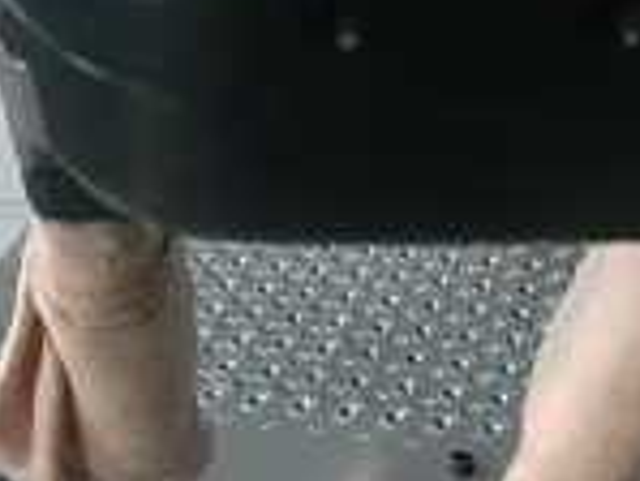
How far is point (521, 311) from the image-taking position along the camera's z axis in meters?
0.589

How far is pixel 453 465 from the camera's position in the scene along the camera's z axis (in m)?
0.501

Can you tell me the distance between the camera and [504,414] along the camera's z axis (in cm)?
53.0

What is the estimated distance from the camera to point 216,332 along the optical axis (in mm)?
592

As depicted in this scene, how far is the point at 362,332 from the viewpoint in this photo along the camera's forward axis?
0.585 m

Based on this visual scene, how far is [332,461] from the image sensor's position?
1.683ft

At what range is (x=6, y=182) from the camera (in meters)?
1.952

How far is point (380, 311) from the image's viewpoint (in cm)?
59.7
